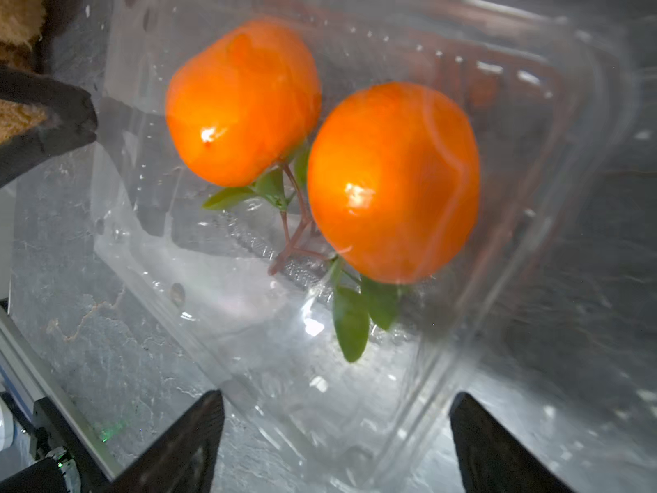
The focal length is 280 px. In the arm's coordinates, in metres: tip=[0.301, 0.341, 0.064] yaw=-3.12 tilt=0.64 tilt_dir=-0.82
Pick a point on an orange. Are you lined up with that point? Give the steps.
Orange: pixel (242, 108)
Where the gripper would land if lowered straight down: (388, 354)
Gap right in the picture ≈ -0.037 m
Gap up in the picture ≈ 0.099 m
Picture right, in the arm's axes = (cos(yaw), sin(yaw)) = (cos(-3.12), sin(-3.12)) = (-1.000, -0.022)
Picture up, in the arm's axes = (-sin(yaw), cos(yaw)) = (0.022, -1.000)
Move = gap right × picture right + gap up × picture up = -0.037 × (-1.000, -0.022) + 0.099 × (0.022, -1.000) = (0.039, -0.098) m
Goal = tip + move = (0.301, 0.341) + (0.039, -0.098) = (0.340, 0.243) m
Length of the move = √(0.039² + (-0.098)²) = 0.105 m
Lined up (within 0.02 m)? 0.105 ≥ 0.02, so no
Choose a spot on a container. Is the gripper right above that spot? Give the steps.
Container: pixel (346, 418)
Where the gripper would land if lowered straight down: (388, 354)
Gap right in the picture ≈ -0.024 m
Gap up in the picture ≈ -0.037 m
Picture right, in the arm's axes = (cos(yaw), sin(yaw)) = (cos(-3.12), sin(-3.12)) = (-1.000, -0.022)
Picture up, in the arm's axes = (-sin(yaw), cos(yaw)) = (0.022, -1.000)
Move = gap right × picture right + gap up × picture up = -0.024 × (-1.000, -0.022) + (-0.037) × (0.022, -1.000) = (0.023, 0.038) m
Goal = tip + move = (0.301, 0.341) + (0.023, 0.038) = (0.324, 0.379) m
Length of the move = √(0.023² + 0.038²) = 0.044 m
Lined up (within 0.02 m)? 0.044 ≥ 0.02, so no
